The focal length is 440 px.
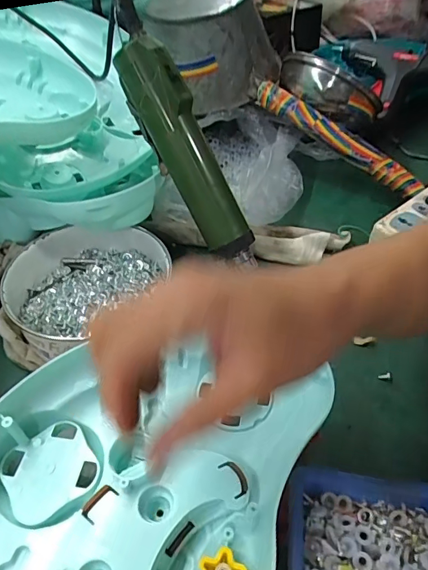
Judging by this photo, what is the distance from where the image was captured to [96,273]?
0.38 metres

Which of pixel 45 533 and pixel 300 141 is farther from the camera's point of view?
pixel 300 141

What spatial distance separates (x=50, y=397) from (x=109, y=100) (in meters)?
0.35

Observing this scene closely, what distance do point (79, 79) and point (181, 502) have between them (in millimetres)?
342

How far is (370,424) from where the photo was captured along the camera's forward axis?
1.099 ft

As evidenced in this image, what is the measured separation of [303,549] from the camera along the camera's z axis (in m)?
0.23

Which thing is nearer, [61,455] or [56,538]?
[56,538]

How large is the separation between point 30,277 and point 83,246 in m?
0.06

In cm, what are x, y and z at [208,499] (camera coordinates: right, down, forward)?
(-0.3, 12.9, 26.2)

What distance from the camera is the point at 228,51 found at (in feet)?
1.56

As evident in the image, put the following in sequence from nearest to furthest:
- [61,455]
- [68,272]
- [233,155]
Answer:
[61,455], [68,272], [233,155]

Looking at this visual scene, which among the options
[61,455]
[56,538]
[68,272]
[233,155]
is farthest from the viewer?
[233,155]

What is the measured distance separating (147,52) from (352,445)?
328 mm

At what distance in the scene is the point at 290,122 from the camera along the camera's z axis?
0.50 meters

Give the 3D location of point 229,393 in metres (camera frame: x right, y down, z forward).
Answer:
(0.007, 0.047, 0.189)

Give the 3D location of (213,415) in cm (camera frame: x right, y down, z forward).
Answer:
(0.0, 5.6, 18.8)

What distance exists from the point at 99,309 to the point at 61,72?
0.21 m

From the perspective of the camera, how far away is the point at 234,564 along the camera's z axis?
0.25 meters

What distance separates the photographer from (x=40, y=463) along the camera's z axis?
0.28 meters

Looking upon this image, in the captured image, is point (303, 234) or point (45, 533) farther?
point (303, 234)

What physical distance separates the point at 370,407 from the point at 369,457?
40 millimetres

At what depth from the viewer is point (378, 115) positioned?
0.51m

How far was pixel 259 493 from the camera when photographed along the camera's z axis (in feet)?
0.84
